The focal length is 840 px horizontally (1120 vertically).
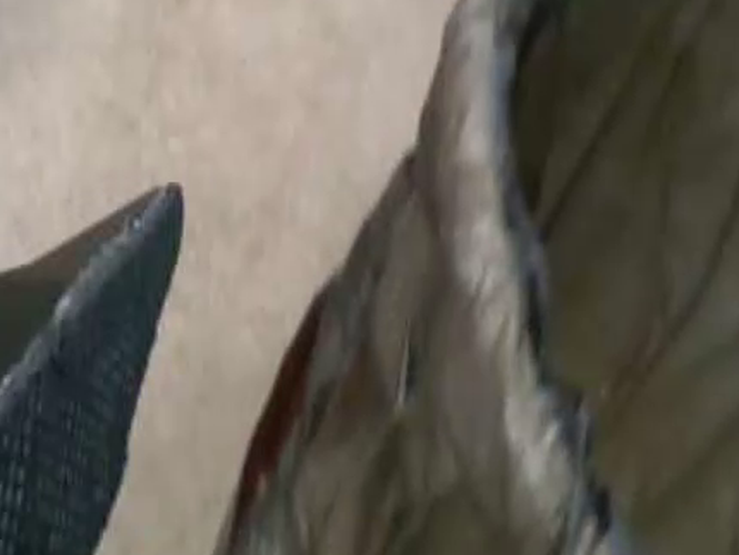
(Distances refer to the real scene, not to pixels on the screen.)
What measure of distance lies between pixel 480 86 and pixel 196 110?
33.0 centimetres

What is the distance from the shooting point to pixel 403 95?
56.9 cm

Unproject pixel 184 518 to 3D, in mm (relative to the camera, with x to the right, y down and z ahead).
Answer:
(-78, 77, 375)

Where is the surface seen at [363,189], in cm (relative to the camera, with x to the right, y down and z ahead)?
(-0.2, -4.0, 51.4)

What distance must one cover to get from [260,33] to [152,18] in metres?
0.069

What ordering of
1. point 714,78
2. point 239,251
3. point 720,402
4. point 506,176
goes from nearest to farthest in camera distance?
point 506,176 → point 714,78 → point 720,402 → point 239,251

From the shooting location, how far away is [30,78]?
1.428 feet

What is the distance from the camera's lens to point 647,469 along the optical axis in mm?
349

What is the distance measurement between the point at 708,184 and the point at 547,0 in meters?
0.121

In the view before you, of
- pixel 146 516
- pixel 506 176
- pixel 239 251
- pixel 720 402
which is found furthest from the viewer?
pixel 239 251

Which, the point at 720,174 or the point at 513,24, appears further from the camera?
the point at 720,174

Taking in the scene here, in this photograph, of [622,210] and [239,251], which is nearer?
[622,210]

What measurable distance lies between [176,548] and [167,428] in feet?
0.140

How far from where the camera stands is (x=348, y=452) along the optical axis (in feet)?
0.638

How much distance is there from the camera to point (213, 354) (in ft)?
1.371

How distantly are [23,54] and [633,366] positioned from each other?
12.70 inches

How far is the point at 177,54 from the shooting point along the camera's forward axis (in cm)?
48.9

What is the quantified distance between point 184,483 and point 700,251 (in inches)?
9.10

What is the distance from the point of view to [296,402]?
22.8 cm

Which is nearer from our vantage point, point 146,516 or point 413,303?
point 413,303

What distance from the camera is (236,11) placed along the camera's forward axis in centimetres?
52.8

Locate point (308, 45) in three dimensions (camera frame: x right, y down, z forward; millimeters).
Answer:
(-38, -113, 546)

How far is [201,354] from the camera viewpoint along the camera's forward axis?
1.361 feet
